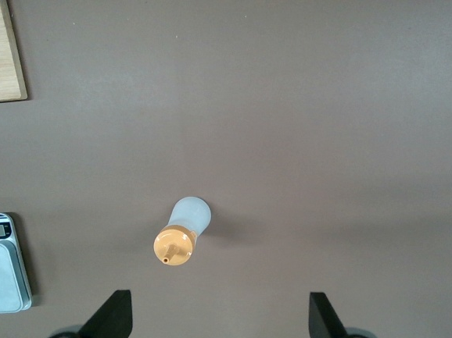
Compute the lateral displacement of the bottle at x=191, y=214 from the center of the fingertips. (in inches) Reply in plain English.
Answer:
To line the gripper up with the bottle at x=191, y=214, it needs to move 2.7 inches left.
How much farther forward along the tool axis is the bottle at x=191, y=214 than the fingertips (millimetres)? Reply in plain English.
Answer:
The axial distance from the jaws to the bottle at x=191, y=214 is 322 millimetres.
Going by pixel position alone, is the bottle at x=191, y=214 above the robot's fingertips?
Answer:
Yes.
